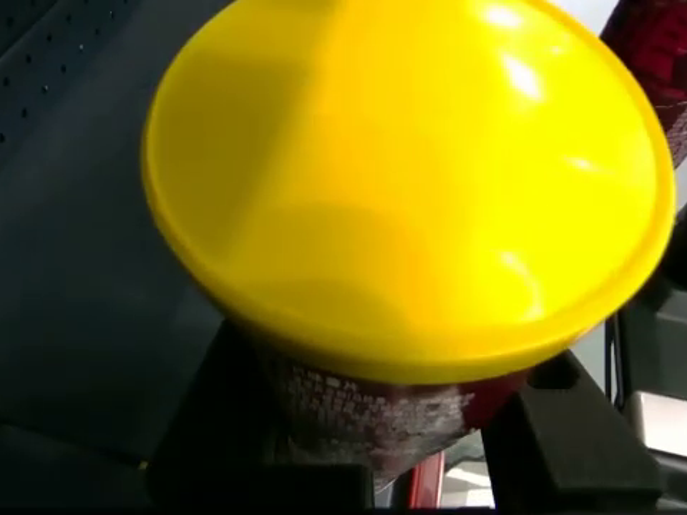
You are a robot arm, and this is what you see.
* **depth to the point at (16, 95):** 12.8 inches
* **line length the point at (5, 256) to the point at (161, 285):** 3.7 inches
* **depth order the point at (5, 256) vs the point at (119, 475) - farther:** the point at (5, 256)
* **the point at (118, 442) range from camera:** 9.0 inches
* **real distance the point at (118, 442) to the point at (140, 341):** 2.1 inches
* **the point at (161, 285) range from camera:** 10.9 inches
